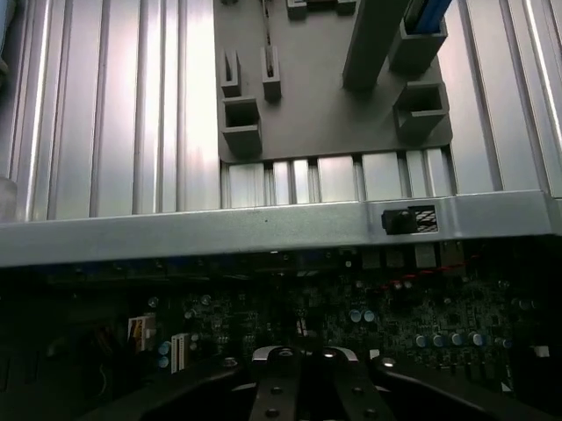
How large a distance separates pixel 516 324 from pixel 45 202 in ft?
1.339

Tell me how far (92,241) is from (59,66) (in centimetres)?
30.8

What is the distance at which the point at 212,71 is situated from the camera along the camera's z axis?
0.336 meters

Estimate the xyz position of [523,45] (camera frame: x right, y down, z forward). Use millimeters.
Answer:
(234, -163, 329)

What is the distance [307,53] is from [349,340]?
10.33 inches

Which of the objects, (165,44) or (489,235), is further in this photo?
(165,44)

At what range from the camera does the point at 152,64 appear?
0.341m

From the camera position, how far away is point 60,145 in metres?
0.326

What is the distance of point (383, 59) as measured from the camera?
28.1 centimetres

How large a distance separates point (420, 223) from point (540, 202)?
0.146 ft

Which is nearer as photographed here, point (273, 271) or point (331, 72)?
point (273, 271)

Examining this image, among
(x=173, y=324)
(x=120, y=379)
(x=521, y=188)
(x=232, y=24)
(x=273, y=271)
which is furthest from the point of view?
(x=232, y=24)

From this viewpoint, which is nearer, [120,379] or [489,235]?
[489,235]

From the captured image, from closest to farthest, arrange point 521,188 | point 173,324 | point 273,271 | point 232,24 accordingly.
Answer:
1. point 273,271
2. point 173,324
3. point 521,188
4. point 232,24

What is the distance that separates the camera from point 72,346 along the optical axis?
0.198 metres

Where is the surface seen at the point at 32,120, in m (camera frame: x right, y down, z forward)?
(-0.240, -0.092, 0.332)

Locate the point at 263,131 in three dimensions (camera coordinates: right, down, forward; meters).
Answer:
(-0.015, -0.077, 0.317)

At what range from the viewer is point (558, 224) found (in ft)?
0.428

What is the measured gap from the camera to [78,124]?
32.9cm

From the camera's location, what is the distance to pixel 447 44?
1.093 feet

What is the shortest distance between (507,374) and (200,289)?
0.778 ft

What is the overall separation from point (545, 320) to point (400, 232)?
8.45 inches

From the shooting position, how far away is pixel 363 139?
31.1 centimetres
